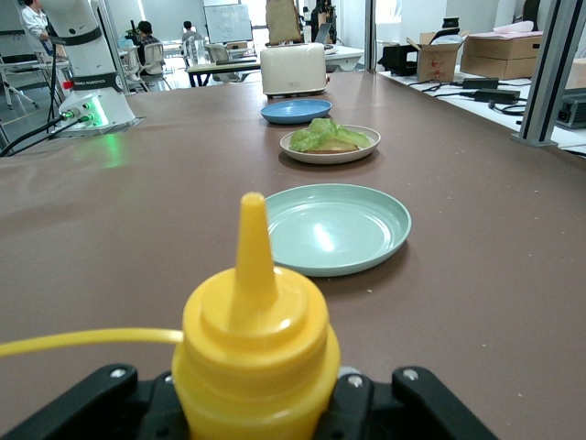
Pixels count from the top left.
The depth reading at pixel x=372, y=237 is 41.2 cm.
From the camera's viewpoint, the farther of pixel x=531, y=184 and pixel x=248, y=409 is pixel x=531, y=184.
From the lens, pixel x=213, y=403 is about 9.1 cm away.
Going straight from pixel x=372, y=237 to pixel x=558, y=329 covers 19.1 cm.
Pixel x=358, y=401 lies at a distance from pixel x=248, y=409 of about 3.3 cm.
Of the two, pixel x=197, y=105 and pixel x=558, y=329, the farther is pixel x=197, y=105.
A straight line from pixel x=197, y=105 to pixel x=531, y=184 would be 108.5 cm long.
